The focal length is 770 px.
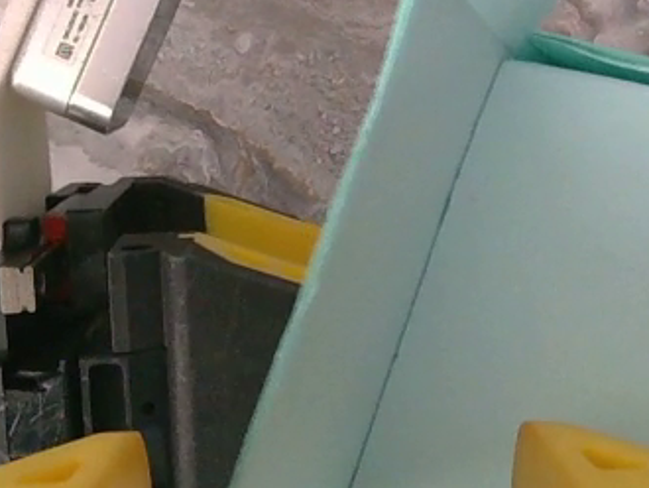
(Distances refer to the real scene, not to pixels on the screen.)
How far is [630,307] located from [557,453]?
29 millimetres

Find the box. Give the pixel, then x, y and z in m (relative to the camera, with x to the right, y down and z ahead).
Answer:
(577, 272), at (0.035, 0.004, 0.107)

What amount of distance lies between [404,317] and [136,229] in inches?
4.10

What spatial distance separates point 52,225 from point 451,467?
10.6 cm

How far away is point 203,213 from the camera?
22.0 centimetres

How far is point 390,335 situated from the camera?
0.118 metres

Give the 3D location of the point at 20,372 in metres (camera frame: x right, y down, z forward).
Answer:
(-0.059, 0.025, 0.152)

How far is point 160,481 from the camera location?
0.156 meters

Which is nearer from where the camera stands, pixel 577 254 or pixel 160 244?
pixel 577 254

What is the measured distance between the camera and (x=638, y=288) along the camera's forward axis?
0.102 metres

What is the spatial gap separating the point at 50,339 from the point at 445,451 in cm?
8.9

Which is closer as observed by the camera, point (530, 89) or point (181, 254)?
point (530, 89)

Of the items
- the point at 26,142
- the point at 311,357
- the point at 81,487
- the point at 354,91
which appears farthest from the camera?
the point at 354,91

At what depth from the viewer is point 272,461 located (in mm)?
108

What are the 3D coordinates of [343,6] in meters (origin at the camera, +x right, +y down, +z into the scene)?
(0.007, -0.095, 0.302)

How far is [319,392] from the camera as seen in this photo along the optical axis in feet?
0.360

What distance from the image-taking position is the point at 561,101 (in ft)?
0.377

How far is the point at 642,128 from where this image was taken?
10.6 cm
